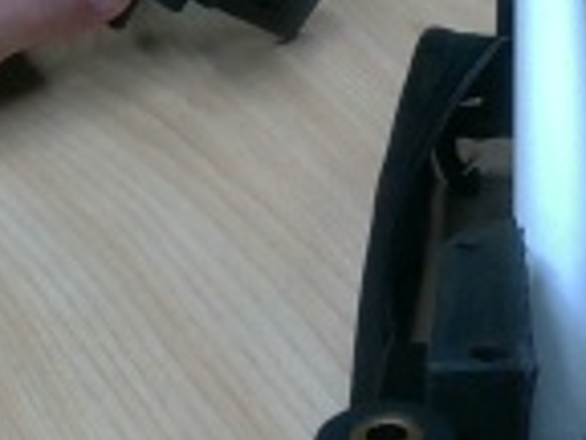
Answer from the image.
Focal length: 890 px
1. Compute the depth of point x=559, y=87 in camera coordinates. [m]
0.146
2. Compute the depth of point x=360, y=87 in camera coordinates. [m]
0.344
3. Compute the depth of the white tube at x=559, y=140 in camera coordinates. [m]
0.135
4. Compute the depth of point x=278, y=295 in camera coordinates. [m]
0.283
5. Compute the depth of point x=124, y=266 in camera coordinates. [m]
0.302
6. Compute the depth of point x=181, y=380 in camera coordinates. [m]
0.268
